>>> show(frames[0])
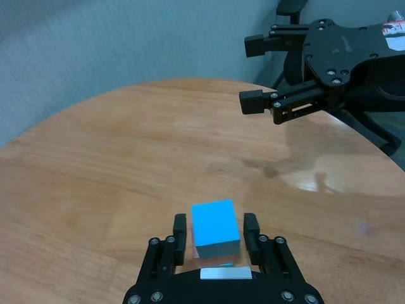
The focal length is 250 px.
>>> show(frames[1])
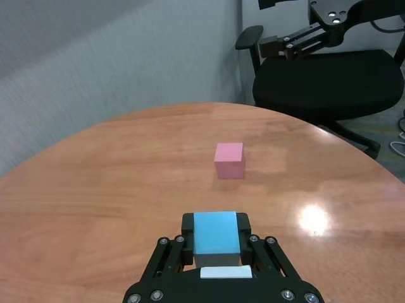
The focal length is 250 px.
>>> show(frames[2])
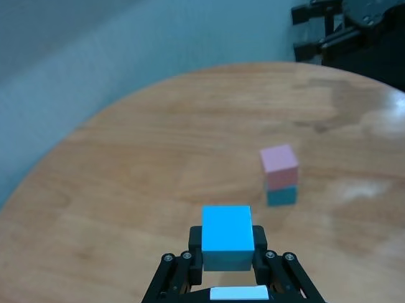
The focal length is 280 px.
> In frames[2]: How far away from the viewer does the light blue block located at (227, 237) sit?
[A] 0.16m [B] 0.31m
[A] 0.16m
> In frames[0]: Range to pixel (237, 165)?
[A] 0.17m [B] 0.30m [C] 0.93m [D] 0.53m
[B] 0.30m
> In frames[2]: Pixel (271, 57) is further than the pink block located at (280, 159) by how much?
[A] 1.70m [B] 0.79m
[B] 0.79m
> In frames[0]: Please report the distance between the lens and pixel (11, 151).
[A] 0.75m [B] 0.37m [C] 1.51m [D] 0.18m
[B] 0.37m
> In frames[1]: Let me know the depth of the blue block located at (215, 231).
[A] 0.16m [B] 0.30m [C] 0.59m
[A] 0.16m
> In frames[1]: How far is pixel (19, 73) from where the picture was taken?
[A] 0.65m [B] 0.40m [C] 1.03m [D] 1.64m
[B] 0.40m
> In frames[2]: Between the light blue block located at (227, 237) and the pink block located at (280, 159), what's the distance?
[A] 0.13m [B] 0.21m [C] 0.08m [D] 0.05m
[A] 0.13m
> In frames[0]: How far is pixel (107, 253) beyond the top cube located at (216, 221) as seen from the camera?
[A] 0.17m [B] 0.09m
[B] 0.09m
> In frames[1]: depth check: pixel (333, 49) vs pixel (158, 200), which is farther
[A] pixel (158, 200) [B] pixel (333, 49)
[B] pixel (333, 49)
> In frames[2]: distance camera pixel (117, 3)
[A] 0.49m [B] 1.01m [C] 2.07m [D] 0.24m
[A] 0.49m
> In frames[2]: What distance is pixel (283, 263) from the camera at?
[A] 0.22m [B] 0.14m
[B] 0.14m
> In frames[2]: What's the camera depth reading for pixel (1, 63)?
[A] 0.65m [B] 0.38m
[B] 0.38m
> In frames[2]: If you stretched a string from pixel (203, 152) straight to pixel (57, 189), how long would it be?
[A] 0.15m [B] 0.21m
[B] 0.21m
